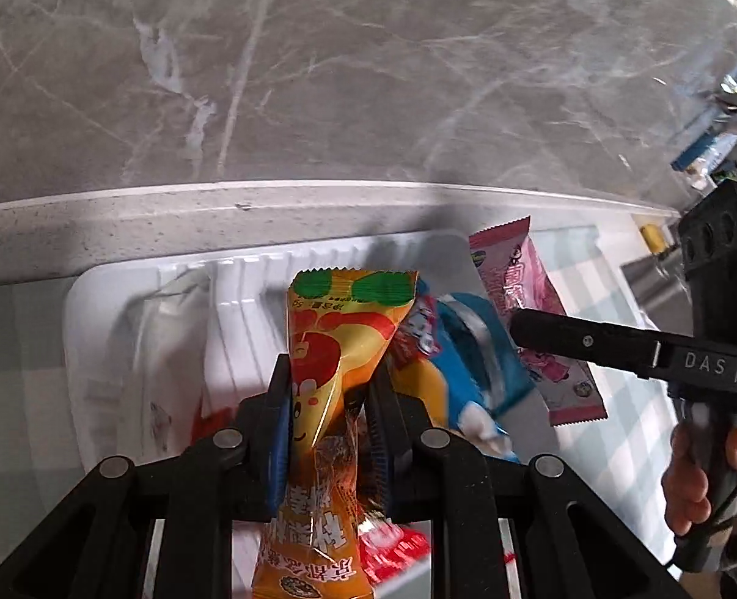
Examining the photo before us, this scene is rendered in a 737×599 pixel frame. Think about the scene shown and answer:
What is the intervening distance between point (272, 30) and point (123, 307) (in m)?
0.148

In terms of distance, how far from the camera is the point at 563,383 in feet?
0.583

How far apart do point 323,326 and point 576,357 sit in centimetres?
12.3

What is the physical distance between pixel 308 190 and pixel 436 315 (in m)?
0.099

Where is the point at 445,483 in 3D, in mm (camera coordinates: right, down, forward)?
(16, 37, 69)

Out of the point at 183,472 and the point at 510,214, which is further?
the point at 510,214

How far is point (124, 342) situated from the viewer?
0.166 m

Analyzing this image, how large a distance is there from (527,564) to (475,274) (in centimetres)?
24.4

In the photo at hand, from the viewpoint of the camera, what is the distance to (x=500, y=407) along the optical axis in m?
0.227

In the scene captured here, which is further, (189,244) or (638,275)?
(638,275)

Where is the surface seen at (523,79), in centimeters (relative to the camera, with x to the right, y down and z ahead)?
(9.1, -12.2, 17.8)

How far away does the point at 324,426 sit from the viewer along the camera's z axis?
96 millimetres

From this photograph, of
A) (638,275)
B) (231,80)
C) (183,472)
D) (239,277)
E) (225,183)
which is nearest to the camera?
(183,472)

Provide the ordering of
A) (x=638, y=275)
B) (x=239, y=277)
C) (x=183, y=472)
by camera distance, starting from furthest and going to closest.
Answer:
(x=638, y=275) → (x=239, y=277) → (x=183, y=472)

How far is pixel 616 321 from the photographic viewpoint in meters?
0.423

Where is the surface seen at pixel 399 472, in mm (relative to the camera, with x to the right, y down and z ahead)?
(7, 37, 76)

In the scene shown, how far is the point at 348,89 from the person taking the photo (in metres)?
0.151

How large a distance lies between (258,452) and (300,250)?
0.152 metres

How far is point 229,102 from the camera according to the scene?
0.437ft

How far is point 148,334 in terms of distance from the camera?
0.475 feet

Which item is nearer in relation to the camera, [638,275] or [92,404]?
[92,404]

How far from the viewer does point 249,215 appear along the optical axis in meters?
0.187

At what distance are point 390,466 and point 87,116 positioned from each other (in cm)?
15.6
